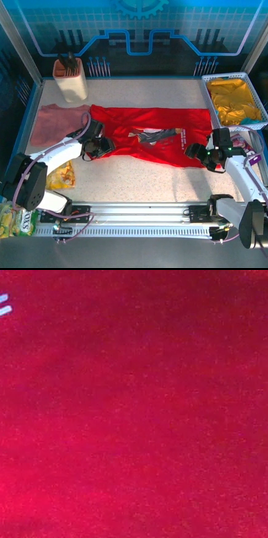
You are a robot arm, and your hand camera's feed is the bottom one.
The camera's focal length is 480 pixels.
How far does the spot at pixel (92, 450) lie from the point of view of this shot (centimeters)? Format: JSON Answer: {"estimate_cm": 15.1}
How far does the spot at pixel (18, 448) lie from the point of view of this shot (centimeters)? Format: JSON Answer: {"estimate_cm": 16.1}
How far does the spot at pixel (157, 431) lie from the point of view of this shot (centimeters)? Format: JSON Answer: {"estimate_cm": 14.3}
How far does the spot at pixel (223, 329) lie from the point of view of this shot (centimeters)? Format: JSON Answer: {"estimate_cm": 13.3}
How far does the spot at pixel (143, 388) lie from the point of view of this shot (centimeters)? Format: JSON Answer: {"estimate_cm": 14.3}
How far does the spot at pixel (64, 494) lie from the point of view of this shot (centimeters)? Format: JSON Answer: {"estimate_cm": 15.7}
